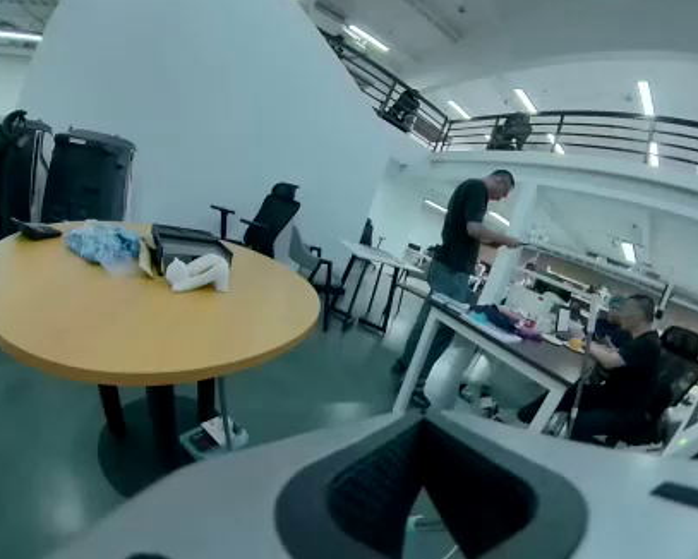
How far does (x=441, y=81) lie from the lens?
3.400 metres

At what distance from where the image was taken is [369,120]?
101.12 inches

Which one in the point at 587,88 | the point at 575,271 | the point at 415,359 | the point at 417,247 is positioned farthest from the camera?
the point at 417,247

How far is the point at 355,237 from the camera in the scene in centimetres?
289.7

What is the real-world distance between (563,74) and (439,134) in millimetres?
2241

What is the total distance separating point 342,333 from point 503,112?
4163 millimetres

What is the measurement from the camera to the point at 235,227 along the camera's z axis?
2.288 meters

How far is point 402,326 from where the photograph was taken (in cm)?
278.5

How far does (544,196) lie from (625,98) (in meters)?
1.740

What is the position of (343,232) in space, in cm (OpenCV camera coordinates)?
(-6.3, -50.4, 280.7)

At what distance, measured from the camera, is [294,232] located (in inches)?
78.57

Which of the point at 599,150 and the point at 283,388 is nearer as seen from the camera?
the point at 283,388

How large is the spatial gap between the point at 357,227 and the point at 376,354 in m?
1.432

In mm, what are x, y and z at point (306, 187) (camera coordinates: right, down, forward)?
(-429, -867, 2479)

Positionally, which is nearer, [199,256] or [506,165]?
[199,256]

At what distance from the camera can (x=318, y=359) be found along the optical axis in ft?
5.885

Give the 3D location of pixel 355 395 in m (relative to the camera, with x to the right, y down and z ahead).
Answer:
(0.018, 0.706, 1.527)

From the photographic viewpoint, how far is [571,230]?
3.114 m

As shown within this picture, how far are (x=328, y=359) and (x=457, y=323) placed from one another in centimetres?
102.9

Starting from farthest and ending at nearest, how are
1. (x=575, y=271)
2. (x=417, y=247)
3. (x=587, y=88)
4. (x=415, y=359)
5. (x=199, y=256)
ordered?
1. (x=417, y=247)
2. (x=575, y=271)
3. (x=587, y=88)
4. (x=415, y=359)
5. (x=199, y=256)

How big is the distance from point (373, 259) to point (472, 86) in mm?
3645

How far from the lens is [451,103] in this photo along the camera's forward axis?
3.803 meters

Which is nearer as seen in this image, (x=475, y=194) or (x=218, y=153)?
(x=475, y=194)
